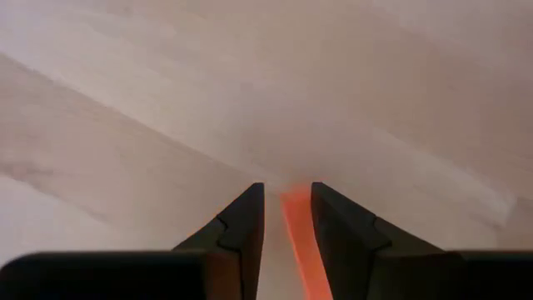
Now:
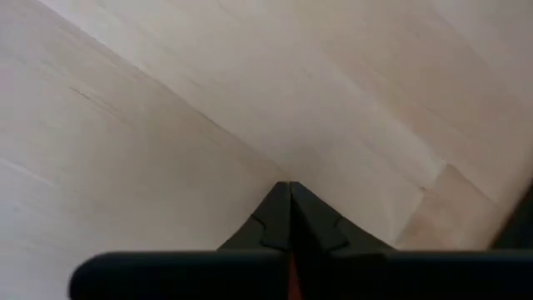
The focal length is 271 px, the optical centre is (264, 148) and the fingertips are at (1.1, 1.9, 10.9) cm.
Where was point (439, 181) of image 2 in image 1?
[511, 217]
